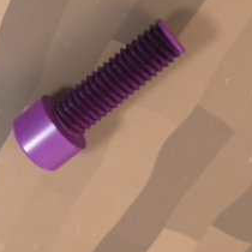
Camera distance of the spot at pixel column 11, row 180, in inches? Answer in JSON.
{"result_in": 12.2}

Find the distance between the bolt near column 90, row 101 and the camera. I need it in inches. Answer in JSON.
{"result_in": 10.7}

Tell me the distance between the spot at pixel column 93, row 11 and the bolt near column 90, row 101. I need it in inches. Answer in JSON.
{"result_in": 1.6}

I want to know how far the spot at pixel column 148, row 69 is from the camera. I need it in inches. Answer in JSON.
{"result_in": 10.4}

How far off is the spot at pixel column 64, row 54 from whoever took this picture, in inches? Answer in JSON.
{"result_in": 11.2}

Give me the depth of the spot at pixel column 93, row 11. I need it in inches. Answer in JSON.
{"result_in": 10.9}

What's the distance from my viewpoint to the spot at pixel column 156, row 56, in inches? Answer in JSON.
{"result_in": 10.4}

